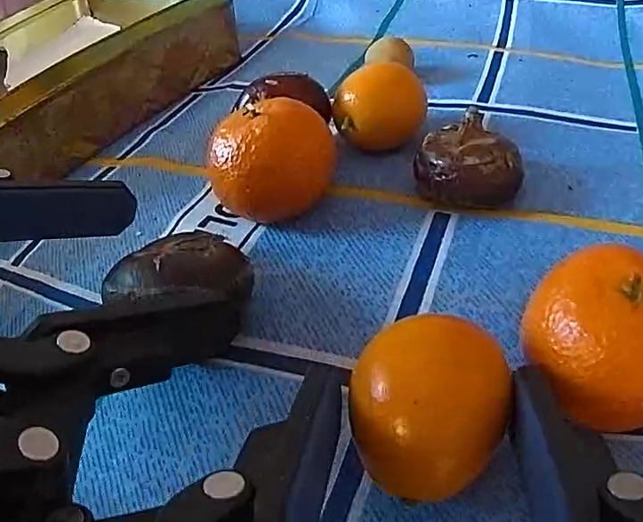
Which of the two, the surface at (611, 323) or the surface at (216, 300), is further from the camera?
Answer: surface at (216, 300)
Checking: how far is the surface at (604, 92) from my camera right now (cm)? Digits only.
Answer: 25
What distance separates the surface at (164, 206) from the camera (cm)? Digits only.
Answer: 21
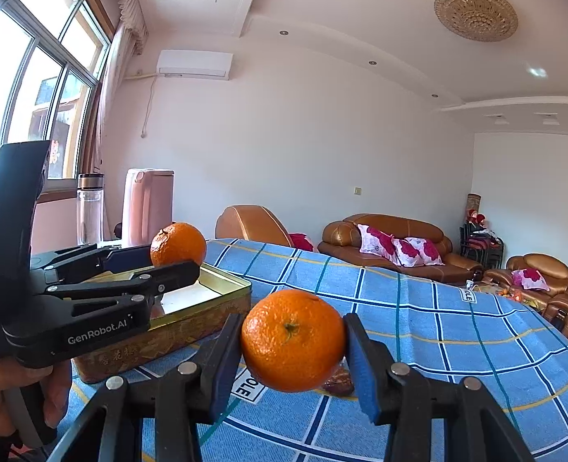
Which of the two, the surface at (403, 169) or the surface at (297, 421), is further from the camera?
Answer: surface at (403, 169)
Checking: how far is the surface at (304, 205) from my camera right now (cm)? Digits only.
Answer: 286
What distance separates the surface at (288, 379) from the camera (cm)? Digits only.
Answer: 8
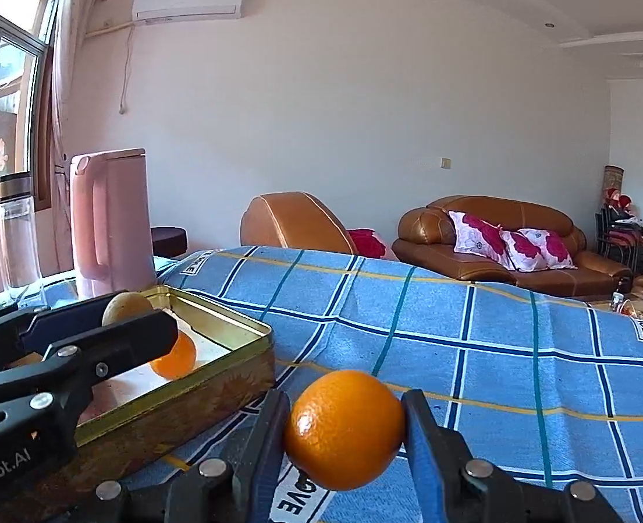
Which of the two, the surface at (476, 420) or the surface at (374, 239), is further from the camera?
Answer: surface at (374, 239)
Checking: how far is the surface at (265, 318) from my camera right now (cm)? Digits only.
Answer: 42
What distance separates the surface at (178, 310) from the camera (cm)? Digits only.
Answer: 40
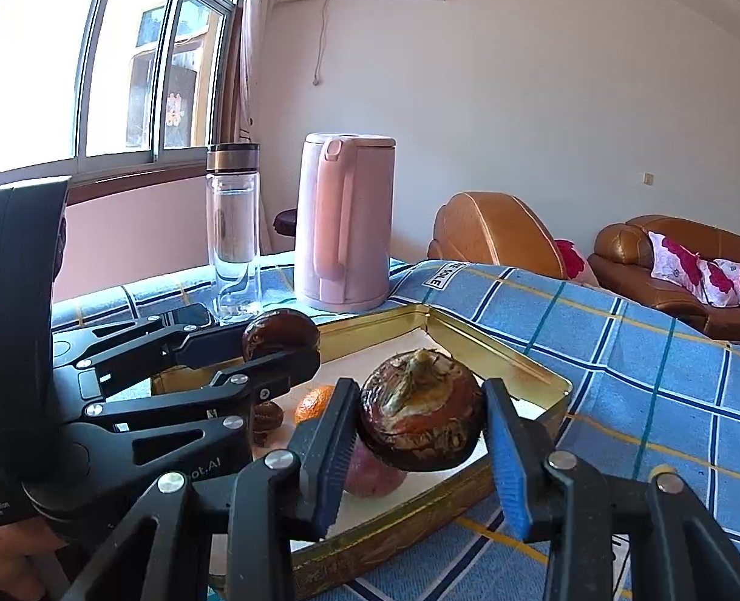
Which of the two, the surface at (167, 383) or the surface at (501, 331), is further from the camera?
Answer: surface at (501, 331)
Checking: how far is the surface at (657, 385) from my camera right now (cm)? Digits only.
Answer: 29
What distance separates the surface at (197, 32) from the camera (cm)? Digits only.
Answer: 163
